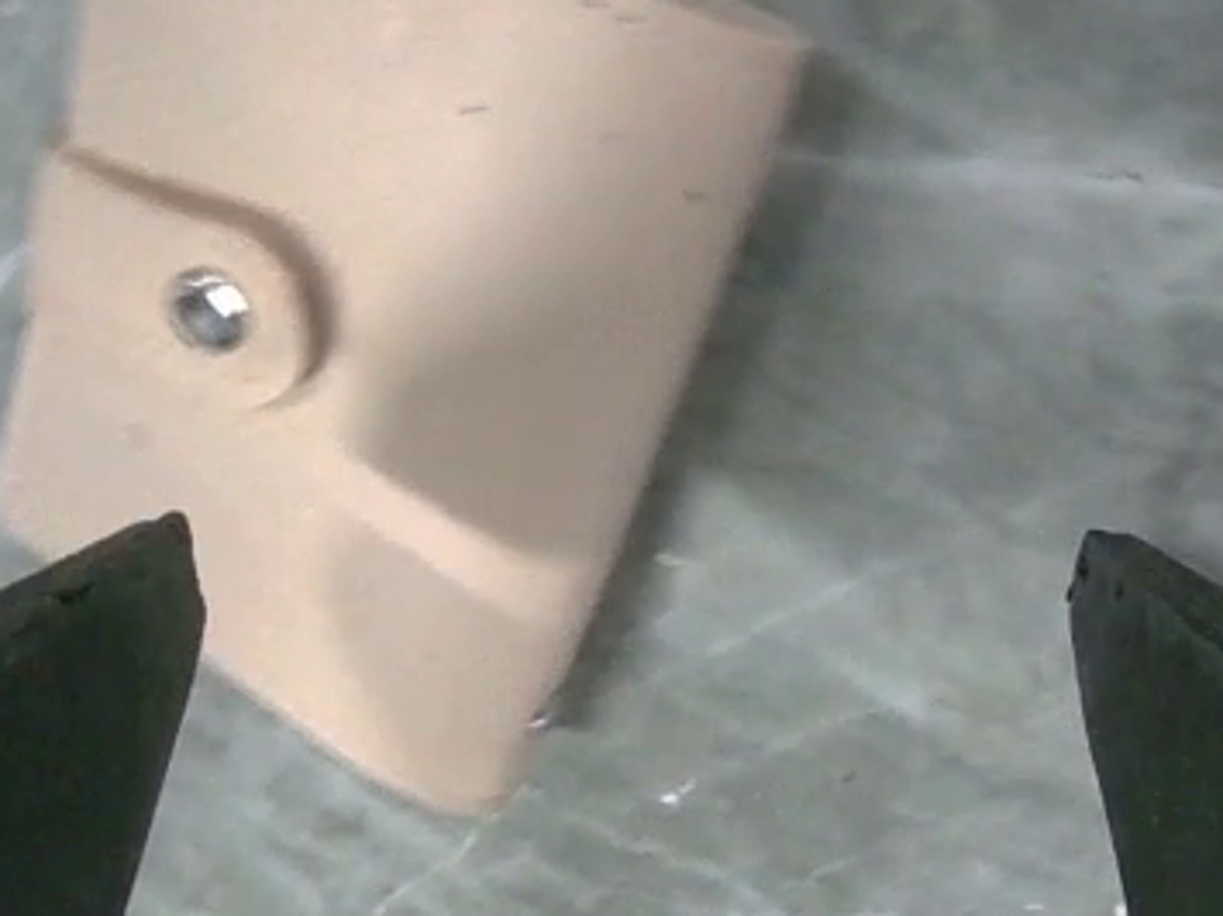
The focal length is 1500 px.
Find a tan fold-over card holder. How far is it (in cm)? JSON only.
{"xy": [408, 167], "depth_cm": 15.2}
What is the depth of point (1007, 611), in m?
0.170
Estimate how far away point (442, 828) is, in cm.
21.8
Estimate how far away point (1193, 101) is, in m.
0.142
